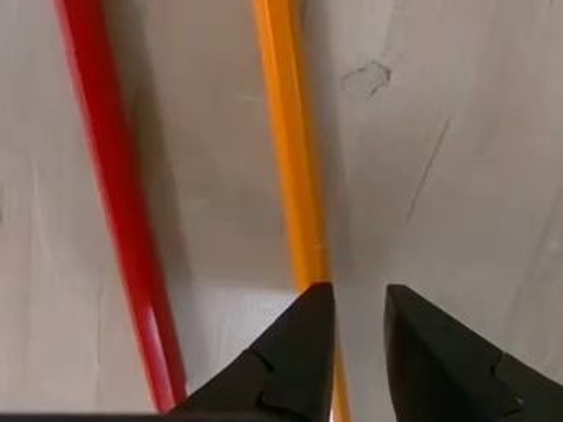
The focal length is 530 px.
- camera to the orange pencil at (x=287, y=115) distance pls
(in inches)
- Around 3.9 inches.
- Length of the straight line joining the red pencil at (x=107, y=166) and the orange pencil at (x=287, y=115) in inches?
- I'd say 1.3 inches.
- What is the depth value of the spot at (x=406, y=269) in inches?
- The spot at (x=406, y=269) sits about 4.5 inches away.
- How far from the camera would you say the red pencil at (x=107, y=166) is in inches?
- I'd say 3.9 inches.
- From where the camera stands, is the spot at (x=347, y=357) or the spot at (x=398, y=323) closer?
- I'd say the spot at (x=398, y=323).
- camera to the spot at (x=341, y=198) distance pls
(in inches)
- 4.3 inches, roughly.
